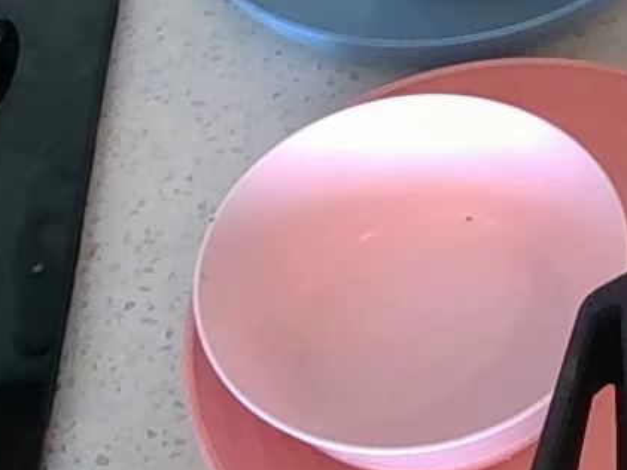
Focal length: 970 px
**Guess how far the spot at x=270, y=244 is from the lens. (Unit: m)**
roughly 0.305 meters

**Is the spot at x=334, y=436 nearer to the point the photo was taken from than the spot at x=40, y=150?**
yep

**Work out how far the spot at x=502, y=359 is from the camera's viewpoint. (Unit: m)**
roughly 0.282 meters

